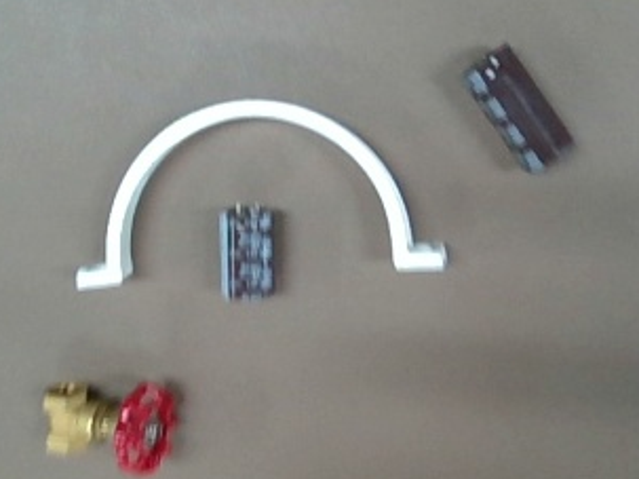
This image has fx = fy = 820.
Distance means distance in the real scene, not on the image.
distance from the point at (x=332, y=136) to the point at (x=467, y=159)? approx. 76mm
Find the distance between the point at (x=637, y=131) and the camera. approx. 432mm
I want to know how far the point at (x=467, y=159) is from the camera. approx. 442mm
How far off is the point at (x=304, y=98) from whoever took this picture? approx. 443mm
